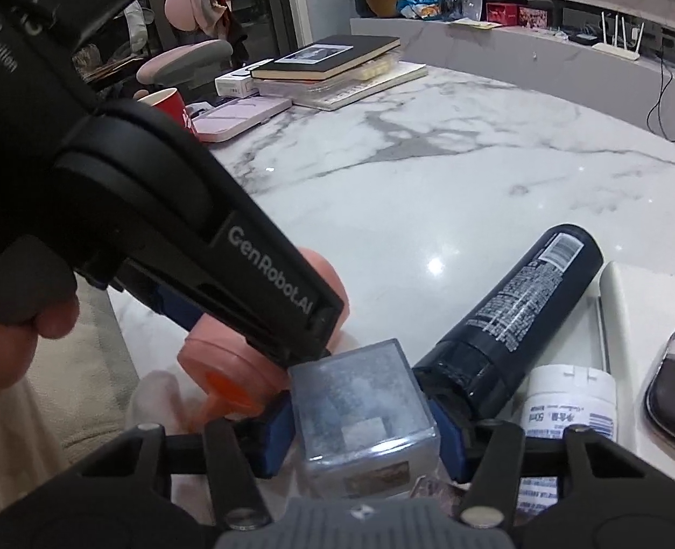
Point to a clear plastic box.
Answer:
[364,416]

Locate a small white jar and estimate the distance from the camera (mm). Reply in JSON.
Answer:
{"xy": [571, 402], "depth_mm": 135}

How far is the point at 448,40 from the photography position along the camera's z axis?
1763mm

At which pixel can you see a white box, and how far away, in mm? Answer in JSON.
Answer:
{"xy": [646, 315], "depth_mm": 154}

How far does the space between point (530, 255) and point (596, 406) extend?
95mm

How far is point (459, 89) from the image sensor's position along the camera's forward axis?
1.664ft

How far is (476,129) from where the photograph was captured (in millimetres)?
396

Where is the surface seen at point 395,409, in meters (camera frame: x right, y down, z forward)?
(0.017, 0.041, 0.118)

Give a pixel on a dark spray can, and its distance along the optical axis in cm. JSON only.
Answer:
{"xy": [516, 315], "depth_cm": 17.0}

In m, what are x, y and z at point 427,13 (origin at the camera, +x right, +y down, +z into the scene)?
(0.456, -1.423, 1.820)

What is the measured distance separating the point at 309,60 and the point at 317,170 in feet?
0.881

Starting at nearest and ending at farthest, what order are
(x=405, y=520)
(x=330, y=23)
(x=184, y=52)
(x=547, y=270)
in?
(x=405, y=520), (x=547, y=270), (x=184, y=52), (x=330, y=23)

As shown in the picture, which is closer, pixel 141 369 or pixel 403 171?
pixel 141 369

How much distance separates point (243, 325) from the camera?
0.110 meters

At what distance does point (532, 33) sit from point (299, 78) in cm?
154.9

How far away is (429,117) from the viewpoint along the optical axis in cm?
43.6

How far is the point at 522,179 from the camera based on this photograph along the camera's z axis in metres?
0.311

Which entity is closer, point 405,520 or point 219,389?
point 405,520

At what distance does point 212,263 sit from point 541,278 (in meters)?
0.164

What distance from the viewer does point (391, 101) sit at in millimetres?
491

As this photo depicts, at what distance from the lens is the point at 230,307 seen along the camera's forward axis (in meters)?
0.098
